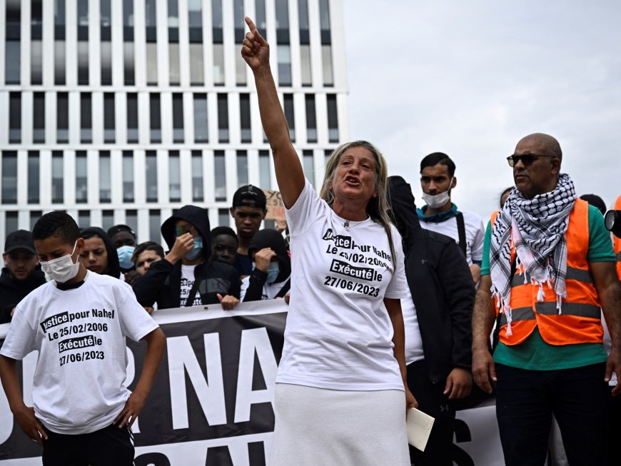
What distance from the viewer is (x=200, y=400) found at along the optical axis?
5379mm

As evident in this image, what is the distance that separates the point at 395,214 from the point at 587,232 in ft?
3.82

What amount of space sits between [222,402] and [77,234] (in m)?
1.77

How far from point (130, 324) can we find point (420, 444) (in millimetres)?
1792

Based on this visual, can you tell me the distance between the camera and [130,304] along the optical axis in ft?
14.1

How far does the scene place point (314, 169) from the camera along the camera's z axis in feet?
158

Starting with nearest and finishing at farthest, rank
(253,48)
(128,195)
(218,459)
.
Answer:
(253,48), (218,459), (128,195)

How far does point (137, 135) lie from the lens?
47531mm

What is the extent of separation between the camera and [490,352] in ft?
16.4

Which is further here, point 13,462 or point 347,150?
point 13,462

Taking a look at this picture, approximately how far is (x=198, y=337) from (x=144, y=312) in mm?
1299

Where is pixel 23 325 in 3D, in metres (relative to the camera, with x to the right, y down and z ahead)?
(-1.59, 0.52, 4.21)

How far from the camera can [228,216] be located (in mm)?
46438

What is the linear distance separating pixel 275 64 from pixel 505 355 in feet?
148

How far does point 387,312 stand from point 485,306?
130 centimetres

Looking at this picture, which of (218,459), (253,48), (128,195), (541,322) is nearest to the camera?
(253,48)

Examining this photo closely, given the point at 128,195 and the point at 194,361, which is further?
the point at 128,195

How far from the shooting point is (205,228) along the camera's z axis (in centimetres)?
551

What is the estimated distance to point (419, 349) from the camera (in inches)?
177

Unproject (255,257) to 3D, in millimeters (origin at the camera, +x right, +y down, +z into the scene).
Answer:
(-411, 180, 5625)

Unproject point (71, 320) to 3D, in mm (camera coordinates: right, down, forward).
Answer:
(-1305, 478, 4125)

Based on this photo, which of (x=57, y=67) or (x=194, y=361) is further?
(x=57, y=67)

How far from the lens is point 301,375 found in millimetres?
3072
